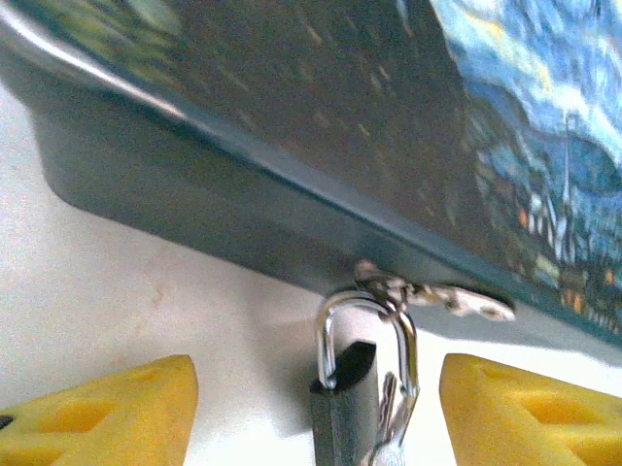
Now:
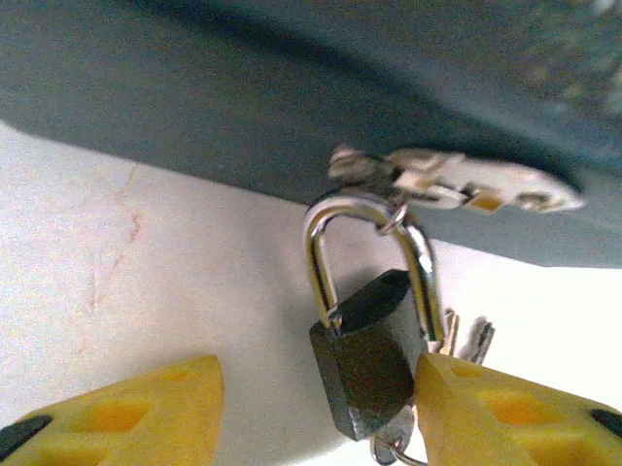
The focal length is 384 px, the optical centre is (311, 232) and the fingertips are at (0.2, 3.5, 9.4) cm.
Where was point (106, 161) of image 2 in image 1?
[140, 237]
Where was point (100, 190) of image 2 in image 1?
[132, 259]
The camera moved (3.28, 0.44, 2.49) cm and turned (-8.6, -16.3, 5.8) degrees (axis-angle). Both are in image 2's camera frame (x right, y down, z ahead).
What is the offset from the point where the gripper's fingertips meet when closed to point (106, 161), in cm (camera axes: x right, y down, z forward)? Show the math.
In image 1: (140, 237)
Lens distortion: small
With the camera's turn undone = (140, 237) rotated by (8.6, 16.3, -5.8) degrees = (257, 191)
Disparity in x = 257 - 106 = 151 px
Pixels from centre = 257 - 311 = -54 px
Depth = (focal length × move right - pixels from centre × move ahead) / disparity = (384 × 3.28 - (-54) × 2.49) / 151 = (1259.52 - (-134.46)) / 151 = 1393.98 / 151 = 9.2 cm
Right of the camera = (x - centre x) × depth / focal length = (106 - 311) × 9.2 / 384 = -4.9 cm
Down from the camera = (y - centre y) × depth / focal length = (161 - 232) × 9.2 / 384 = -1.7 cm
From the fingertips = (right, down, depth) - fingertips = (-4.9, -1.7, 9.2) - (0.2, 3.5, 9.4) = (-5.1, -5.2, -0.2) cm
If I closed now, would that point be between the fingertips? no
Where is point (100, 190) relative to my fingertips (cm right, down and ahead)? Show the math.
In image 1: (132, 259)
Lens distortion: small
With the camera's turn undone = (132, 259) rotated by (8.6, 16.3, -5.8) degrees = (253, 212)
Disparity in x = 253 - 100 = 153 px
Pixels from centre = 253 - 311 = -58 px
Depth = (focal length × move right - pixels from centre × move ahead) / disparity = (384 × 3.28 - (-58) × 2.49) / 153 = (1259.52 - (-144.42)) / 153 = 1403.94 / 153 = 9.2 cm
Right of the camera = (x - centre x) × depth / focal length = (100 - 311) × 9.2 / 384 = -5.1 cm
Down from the camera = (y - centre y) × depth / focal length = (190 - 232) × 9.2 / 384 = -1.0 cm
From the fingertips = (right, down, depth) - fingertips = (-5.1, -1.0, 9.2) - (0.2, 3.5, 9.4) = (-5.3, -4.5, -0.2) cm
If I closed now, would that point be between the fingertips? no
